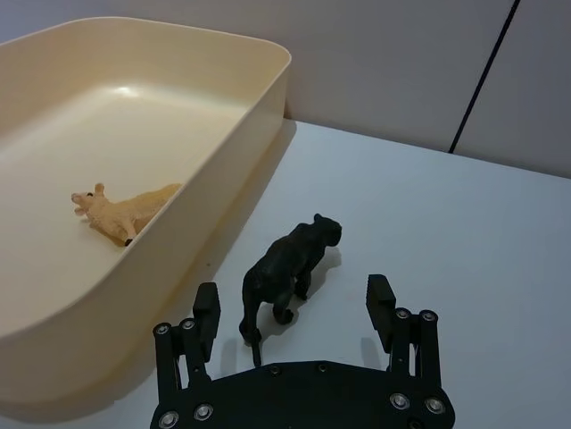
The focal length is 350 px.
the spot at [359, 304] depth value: 9.3 inches
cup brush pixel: Not in view
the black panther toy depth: 7.6 inches
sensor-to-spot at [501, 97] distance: 13.5 inches
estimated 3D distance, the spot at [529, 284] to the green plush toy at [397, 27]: Not visible
